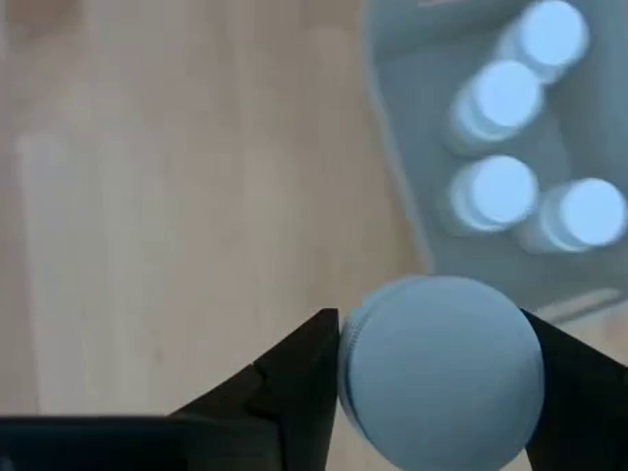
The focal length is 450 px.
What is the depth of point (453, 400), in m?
0.077
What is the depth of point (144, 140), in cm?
28.7
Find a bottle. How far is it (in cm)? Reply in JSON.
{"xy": [579, 221], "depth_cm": 23.4}
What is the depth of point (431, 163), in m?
0.303
